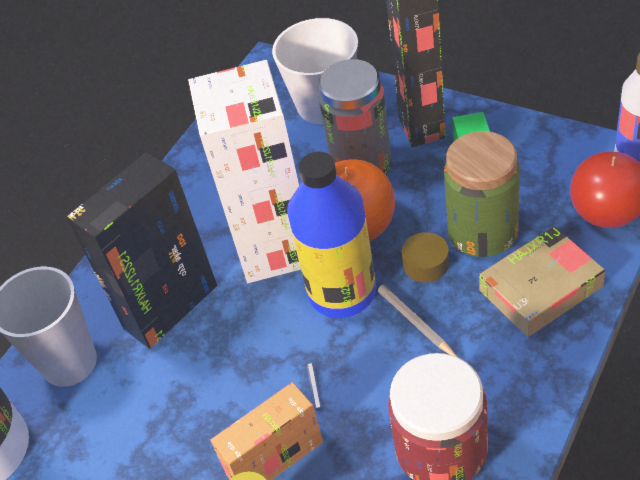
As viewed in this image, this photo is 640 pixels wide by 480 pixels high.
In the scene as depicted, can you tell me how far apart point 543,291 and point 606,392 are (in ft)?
2.326

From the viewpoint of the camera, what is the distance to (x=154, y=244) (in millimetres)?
877

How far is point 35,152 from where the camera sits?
2057 mm

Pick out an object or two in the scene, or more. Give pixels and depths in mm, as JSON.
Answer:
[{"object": "box", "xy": [270, 436], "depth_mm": 796}, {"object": "cup", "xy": [312, 56], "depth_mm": 1116}]

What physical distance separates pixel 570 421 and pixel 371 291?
0.707 ft

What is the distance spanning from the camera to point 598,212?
0.924 m

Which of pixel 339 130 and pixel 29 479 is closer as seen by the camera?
pixel 29 479

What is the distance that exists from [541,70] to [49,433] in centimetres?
140.1

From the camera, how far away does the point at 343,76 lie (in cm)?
96.3

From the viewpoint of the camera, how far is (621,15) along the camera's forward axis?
2.077m

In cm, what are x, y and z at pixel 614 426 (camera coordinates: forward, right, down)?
(149.4, 44.1, 27.9)

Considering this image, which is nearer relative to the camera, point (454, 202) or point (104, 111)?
point (454, 202)

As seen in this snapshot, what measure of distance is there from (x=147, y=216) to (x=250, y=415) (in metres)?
0.191

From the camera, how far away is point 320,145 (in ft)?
3.560

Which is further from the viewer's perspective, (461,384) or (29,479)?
(29,479)

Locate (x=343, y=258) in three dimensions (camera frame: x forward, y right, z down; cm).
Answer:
(87.0, 2.0, 1.6)

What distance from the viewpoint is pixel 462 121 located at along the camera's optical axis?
103.3cm

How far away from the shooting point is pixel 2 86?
2.209 meters
